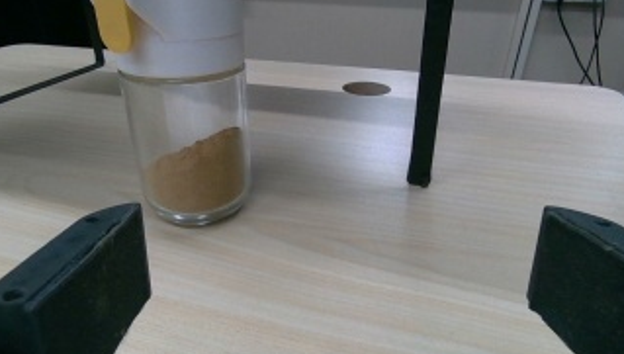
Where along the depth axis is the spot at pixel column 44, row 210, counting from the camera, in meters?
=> I'd say 0.271 m.
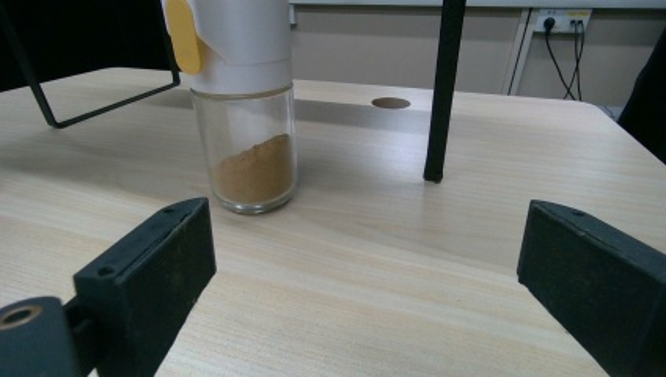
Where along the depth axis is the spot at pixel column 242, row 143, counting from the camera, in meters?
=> I'd say 0.230 m.
